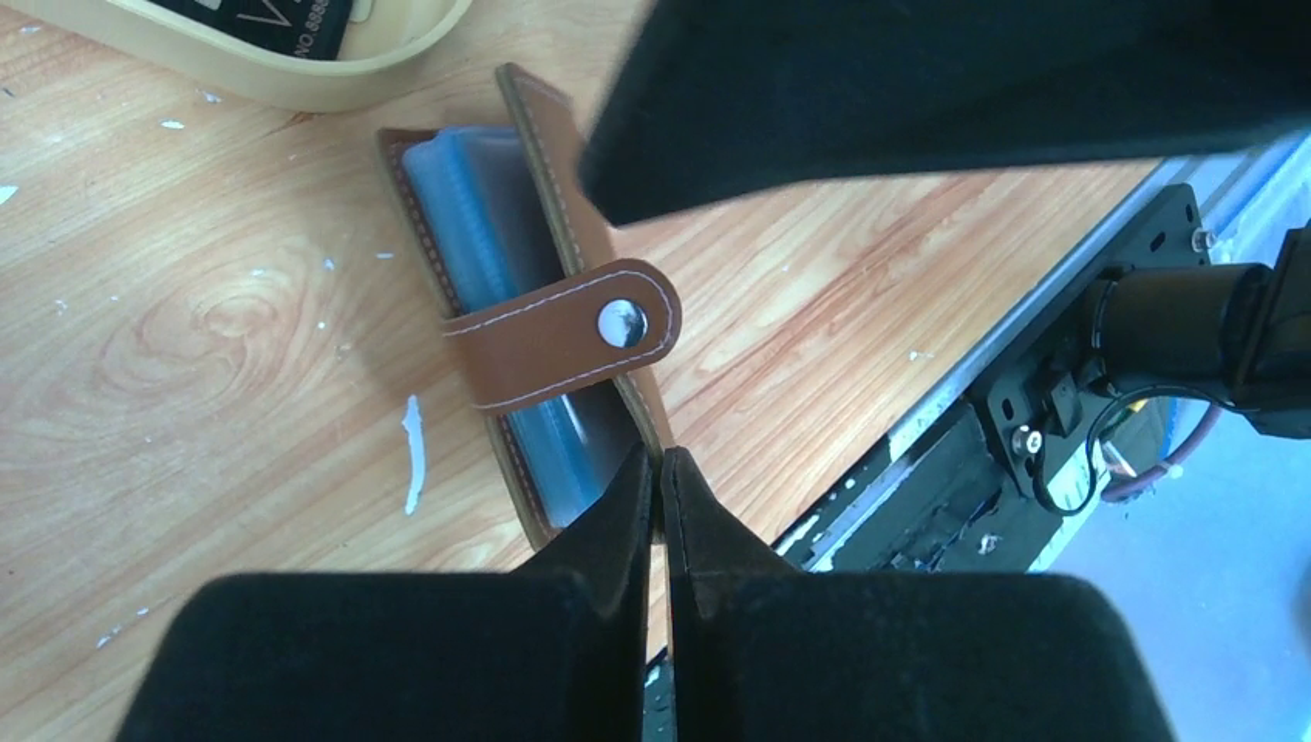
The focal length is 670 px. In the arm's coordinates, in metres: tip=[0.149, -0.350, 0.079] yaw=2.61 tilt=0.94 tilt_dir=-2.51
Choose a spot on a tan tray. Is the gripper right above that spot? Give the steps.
Tan tray: at (370, 76)
Where the gripper would land: (559, 428)
Gap right in the picture ≈ -0.059 m
Gap up in the picture ≈ 0.081 m
Picture right, in the arm's axes = (cos(yaw), sin(yaw)) = (cos(2.61), sin(2.61)) = (-0.862, 0.507)
Picture up, in the arm's axes = (-sin(yaw), cos(yaw)) = (-0.507, -0.862)
Move = gap right * picture right + gap up * picture up = -0.059 * (-0.862, 0.507) + 0.081 * (-0.507, -0.862) = (0.010, -0.100) m
New position = tip + move = (0.149, -0.350) + (0.010, -0.100) = (0.159, -0.450) m
Distance to move = sqrt(0.010^2 + (-0.100)^2) = 0.100 m
Lined up (within 0.02 m)? 0.100 >= 0.02, so no
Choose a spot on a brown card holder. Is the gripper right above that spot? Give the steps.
Brown card holder: at (534, 354)
Where the gripper would land: (559, 428)
Gap right in the picture ≈ -0.032 m
Gap up in the picture ≈ 0.023 m
Picture right, in the arm's axes = (cos(yaw), sin(yaw)) = (cos(2.61), sin(2.61)) = (-0.862, 0.507)
Picture up, in the arm's axes = (-sin(yaw), cos(yaw)) = (-0.507, -0.862)
Move = gap right * picture right + gap up * picture up = -0.032 * (-0.862, 0.507) + 0.023 * (-0.507, -0.862) = (0.016, -0.036) m
New position = tip + move = (0.149, -0.350) + (0.016, -0.036) = (0.165, -0.386) m
Distance to move = sqrt(0.016^2 + (-0.036)^2) = 0.039 m
Lined up (within 0.02 m)? 0.039 >= 0.02, so no
